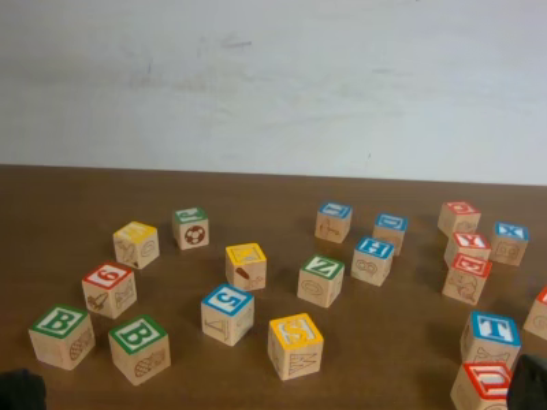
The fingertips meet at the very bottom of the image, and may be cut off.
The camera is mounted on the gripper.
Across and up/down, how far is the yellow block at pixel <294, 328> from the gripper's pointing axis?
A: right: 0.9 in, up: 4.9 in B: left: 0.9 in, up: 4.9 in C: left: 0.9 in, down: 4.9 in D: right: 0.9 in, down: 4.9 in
D
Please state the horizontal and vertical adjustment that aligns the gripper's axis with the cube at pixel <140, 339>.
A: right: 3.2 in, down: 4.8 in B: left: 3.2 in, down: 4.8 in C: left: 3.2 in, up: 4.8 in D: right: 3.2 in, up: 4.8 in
B
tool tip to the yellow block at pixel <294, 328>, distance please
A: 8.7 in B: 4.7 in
A
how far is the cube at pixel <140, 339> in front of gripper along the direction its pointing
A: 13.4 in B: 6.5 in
B
